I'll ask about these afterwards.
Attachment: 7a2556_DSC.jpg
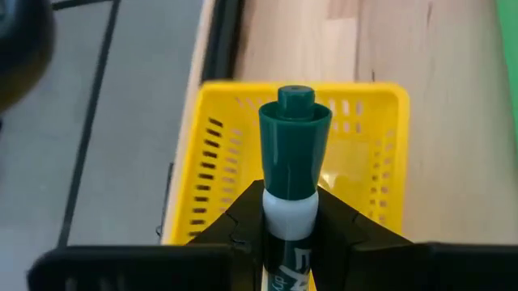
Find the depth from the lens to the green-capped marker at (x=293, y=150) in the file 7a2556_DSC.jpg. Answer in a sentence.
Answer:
The camera is separated from the green-capped marker at (x=293, y=150) in the file 7a2556_DSC.jpg by 6.6cm.
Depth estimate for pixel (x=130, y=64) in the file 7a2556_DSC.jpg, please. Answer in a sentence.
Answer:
The distance from the camera to pixel (x=130, y=64) in the file 7a2556_DSC.jpg is 153.9cm.
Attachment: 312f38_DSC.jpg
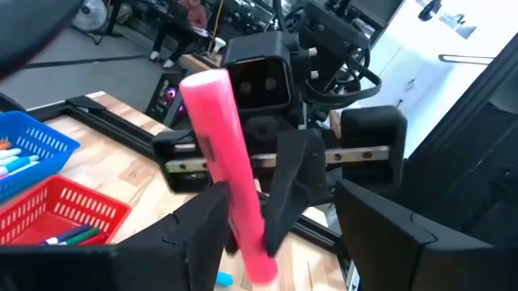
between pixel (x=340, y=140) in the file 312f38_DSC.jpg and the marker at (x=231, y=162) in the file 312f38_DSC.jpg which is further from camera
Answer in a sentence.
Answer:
As for pixel (x=340, y=140) in the file 312f38_DSC.jpg and the marker at (x=231, y=162) in the file 312f38_DSC.jpg, the farther away is pixel (x=340, y=140) in the file 312f38_DSC.jpg.
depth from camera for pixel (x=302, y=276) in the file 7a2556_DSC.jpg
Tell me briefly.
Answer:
The camera depth at pixel (x=302, y=276) in the file 7a2556_DSC.jpg is 8.2cm.
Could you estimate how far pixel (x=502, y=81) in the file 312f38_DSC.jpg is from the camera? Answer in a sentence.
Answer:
The z-distance from the camera to pixel (x=502, y=81) in the file 312f38_DSC.jpg is 48.8cm.
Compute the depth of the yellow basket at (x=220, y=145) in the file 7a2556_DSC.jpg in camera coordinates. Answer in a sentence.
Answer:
The yellow basket at (x=220, y=145) in the file 7a2556_DSC.jpg has a depth from the camera of 17.3cm.
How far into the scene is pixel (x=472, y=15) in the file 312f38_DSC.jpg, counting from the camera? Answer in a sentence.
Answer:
The z-distance from the camera to pixel (x=472, y=15) in the file 312f38_DSC.jpg is 322.3cm.
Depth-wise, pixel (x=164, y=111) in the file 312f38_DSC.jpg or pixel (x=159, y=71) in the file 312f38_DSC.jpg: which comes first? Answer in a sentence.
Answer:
Checking pixel (x=164, y=111) in the file 312f38_DSC.jpg against pixel (x=159, y=71) in the file 312f38_DSC.jpg, the one with less depth is pixel (x=164, y=111) in the file 312f38_DSC.jpg.
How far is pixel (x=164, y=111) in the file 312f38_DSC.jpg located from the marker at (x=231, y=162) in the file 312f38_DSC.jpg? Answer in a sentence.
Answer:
The straight-line distance between pixel (x=164, y=111) in the file 312f38_DSC.jpg and the marker at (x=231, y=162) in the file 312f38_DSC.jpg is 250.8cm.
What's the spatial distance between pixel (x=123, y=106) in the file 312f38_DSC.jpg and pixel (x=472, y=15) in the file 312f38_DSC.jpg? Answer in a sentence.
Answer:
The 3D distance between pixel (x=123, y=106) in the file 312f38_DSC.jpg and pixel (x=472, y=15) in the file 312f38_DSC.jpg comes to 421.0cm.
